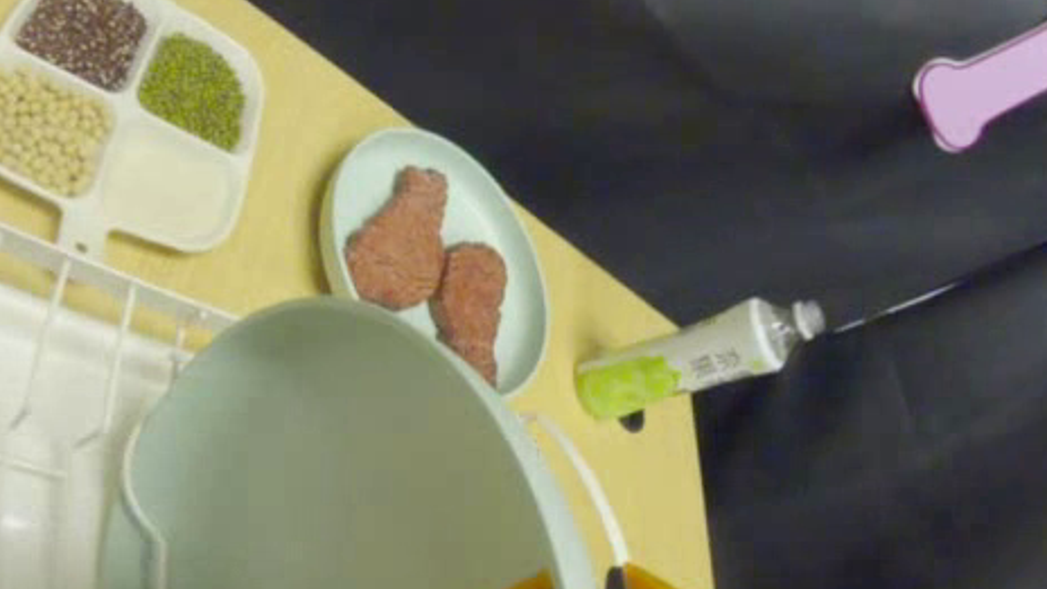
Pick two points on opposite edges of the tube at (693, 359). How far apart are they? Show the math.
Actual size ≈ 20.7 cm
Opposite edges: (581, 397), (825, 315)
Size in pixels = sqrt((825 - 581)^2 + (397 - 315)^2) = 257 px
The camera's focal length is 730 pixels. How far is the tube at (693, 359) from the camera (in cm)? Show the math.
Distance = focal length * actual size / size in pixels = 730 * 20.7 / 257 = 58.8 cm
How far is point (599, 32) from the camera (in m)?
0.59
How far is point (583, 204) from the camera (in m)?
0.78
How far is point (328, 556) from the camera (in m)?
0.18
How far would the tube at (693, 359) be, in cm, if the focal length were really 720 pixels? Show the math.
Distance = focal length * actual size / size in pixels = 720 * 20.7 / 257 = 58.0 cm
